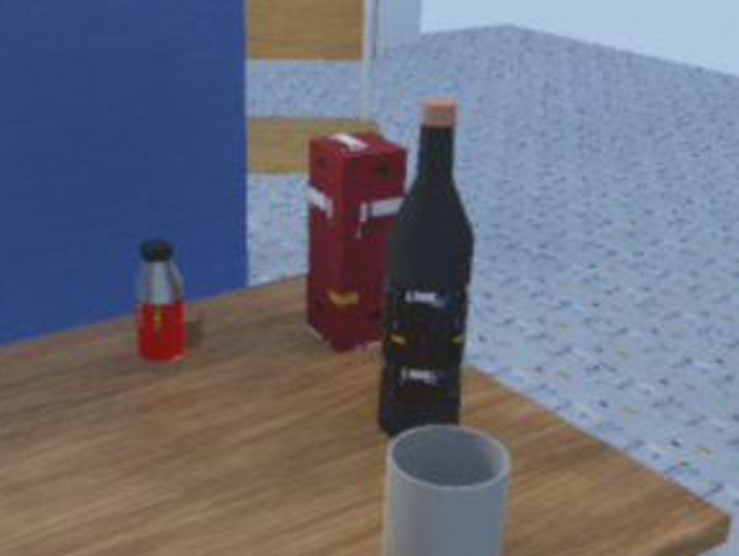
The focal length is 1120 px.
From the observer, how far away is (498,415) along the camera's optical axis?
3.475 feet

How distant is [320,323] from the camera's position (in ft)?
3.915

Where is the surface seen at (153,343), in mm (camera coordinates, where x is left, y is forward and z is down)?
(214, 1096, 65)

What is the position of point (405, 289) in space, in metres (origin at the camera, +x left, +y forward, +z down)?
(-0.031, 0.954, 0.010)

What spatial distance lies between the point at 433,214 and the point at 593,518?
0.921 feet

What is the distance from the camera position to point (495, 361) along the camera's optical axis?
2704 mm

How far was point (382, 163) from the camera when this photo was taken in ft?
3.653

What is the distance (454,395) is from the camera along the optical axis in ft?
3.285

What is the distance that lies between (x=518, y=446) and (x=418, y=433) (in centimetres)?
21.4

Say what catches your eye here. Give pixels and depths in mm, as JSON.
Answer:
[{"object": "box", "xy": [351, 235], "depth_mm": 1125}, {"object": "mug", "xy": [444, 523], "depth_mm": 758}, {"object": "bottle", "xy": [426, 287], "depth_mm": 947}]

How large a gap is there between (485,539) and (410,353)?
9.25 inches

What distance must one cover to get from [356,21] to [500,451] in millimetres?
2217

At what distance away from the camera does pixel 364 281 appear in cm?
115.3

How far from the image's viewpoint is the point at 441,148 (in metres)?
0.926

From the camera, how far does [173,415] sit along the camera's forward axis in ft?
3.393
